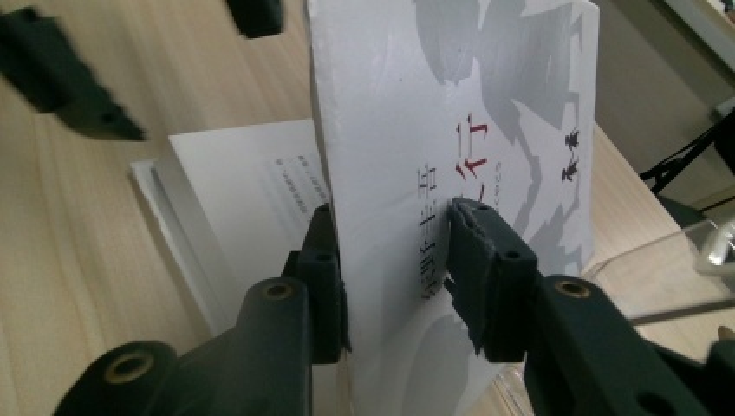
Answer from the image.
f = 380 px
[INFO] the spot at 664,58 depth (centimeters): 112.4
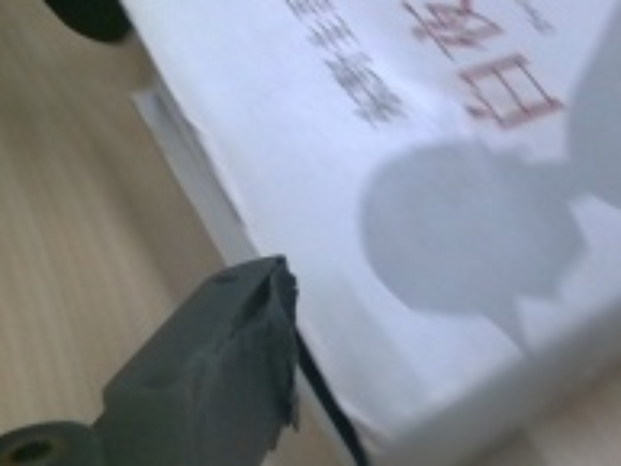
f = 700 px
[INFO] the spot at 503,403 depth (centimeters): 11.6
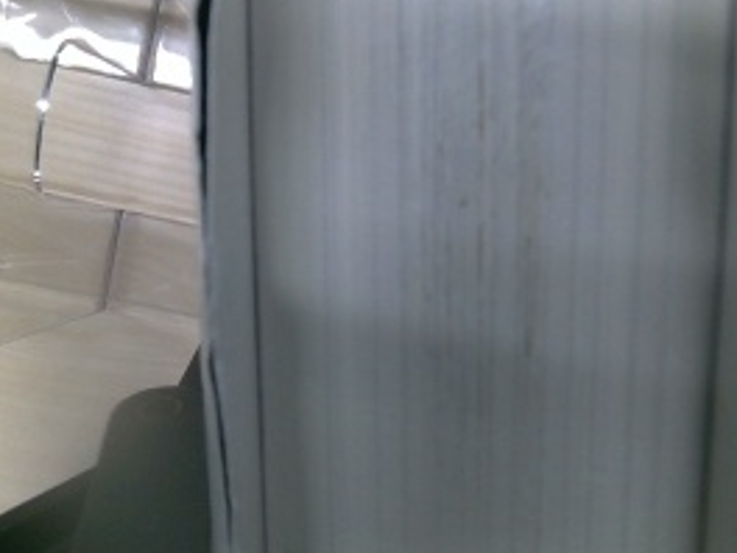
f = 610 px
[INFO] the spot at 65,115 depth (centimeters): 26.0
